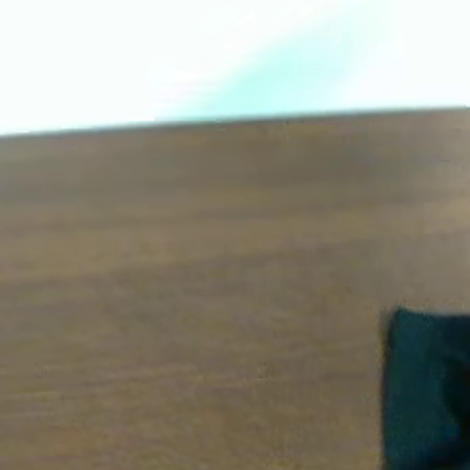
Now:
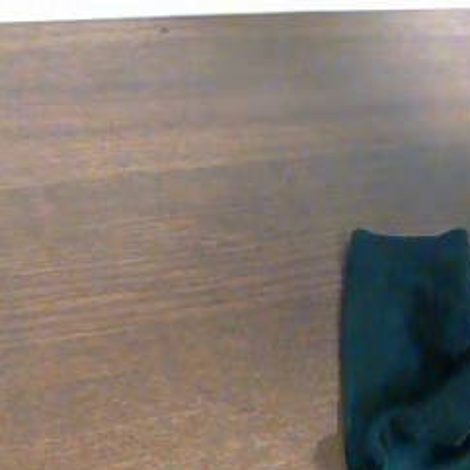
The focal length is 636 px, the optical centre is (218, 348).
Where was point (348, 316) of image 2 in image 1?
[390, 387]
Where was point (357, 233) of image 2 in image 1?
[399, 310]
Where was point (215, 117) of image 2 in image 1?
[269, 208]
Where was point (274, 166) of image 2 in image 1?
[322, 251]
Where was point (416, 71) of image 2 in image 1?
[454, 162]
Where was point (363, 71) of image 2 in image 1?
[404, 164]
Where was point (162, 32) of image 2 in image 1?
[223, 134]
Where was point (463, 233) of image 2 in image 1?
out of view
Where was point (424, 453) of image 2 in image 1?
out of view
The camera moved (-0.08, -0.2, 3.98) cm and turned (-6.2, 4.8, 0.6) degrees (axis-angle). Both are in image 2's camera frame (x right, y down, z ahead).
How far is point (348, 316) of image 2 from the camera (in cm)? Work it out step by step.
In image 1: (390, 387)
Lens distortion: small
Without the rotation = (390, 387) rotated by (6.2, -4.8, -0.6) degrees = (334, 316)
Shift in x = 334 − 348 = -14 px
Pixels from centre = 334 − 218 = 116 px
Depth = (focal length × move right − pixels from centre × move ahead) ÷ shift = (636 × (-0.08) − 116 × 3.98) ÷ (-14) = (-50.88 − 461.68) ÷ (-14) = -512.56 ÷ (-14) = 36.6 cm
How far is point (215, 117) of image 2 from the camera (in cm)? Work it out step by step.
In image 1: (269, 208)
Lens distortion: small
Without the rotation = (269, 208) rotated by (6.2, -4.8, -0.6) degrees = (214, 134)
Shift in y = 134 − 117 = 17 px
Pixels from centre = 134 − 348 = -214 px
Depth = (focal length × move down − pixels from centre × move ahead) ÷ shift = (636 × (-0.2) − (-214) × 3.98) ÷ 17 = (-127.2 − (-851.72)) ÷ 17 = 724.52 ÷ 17 = 42.6 cm
